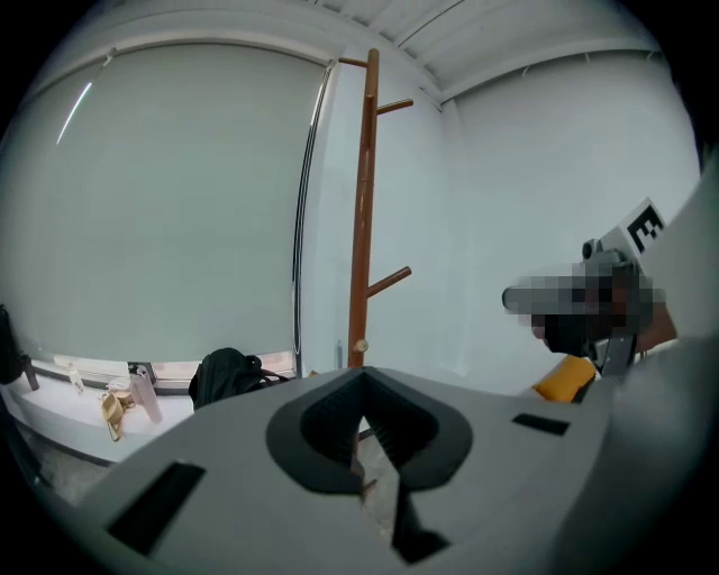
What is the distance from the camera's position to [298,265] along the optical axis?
2.546ft

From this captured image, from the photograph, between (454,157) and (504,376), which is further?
(454,157)

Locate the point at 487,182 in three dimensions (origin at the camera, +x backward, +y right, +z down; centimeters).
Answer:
(-91.6, 88.4, -73.6)

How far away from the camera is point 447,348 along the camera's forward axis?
115.4cm

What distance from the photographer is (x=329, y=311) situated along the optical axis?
66.9cm

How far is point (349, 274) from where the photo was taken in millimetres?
705

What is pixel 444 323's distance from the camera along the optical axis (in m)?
1.212

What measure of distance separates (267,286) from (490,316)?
1316 millimetres

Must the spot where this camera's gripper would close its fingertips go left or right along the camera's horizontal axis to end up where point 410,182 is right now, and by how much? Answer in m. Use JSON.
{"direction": "right", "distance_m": 0.277}

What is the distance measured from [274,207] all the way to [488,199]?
4.325ft

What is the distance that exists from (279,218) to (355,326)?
0.689 meters

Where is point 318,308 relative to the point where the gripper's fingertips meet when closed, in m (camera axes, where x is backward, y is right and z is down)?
(-0.531, -0.173, 0.030)

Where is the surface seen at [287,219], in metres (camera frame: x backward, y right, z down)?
(-0.740, -0.354, -0.322)

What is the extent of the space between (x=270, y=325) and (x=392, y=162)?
104.5 centimetres

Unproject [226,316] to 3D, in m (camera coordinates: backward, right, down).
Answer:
(-0.631, -0.599, 0.130)

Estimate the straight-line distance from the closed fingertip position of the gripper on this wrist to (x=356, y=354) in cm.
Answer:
20.0

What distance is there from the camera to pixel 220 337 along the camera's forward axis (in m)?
0.620

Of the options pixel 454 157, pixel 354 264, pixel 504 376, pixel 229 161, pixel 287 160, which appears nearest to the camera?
pixel 354 264

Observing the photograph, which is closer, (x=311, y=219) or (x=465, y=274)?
(x=311, y=219)

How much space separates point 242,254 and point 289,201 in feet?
1.091

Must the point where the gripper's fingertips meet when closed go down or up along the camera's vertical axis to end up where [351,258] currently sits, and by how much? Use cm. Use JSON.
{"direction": "up", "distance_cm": 17.1}

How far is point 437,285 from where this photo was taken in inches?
43.31

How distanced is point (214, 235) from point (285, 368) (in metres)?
0.744

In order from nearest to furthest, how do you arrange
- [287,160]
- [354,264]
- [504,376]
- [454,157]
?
[354,264] → [287,160] → [504,376] → [454,157]

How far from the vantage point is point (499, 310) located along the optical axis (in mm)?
910

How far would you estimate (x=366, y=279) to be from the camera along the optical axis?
0.964 feet

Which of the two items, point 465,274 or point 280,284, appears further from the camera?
point 465,274
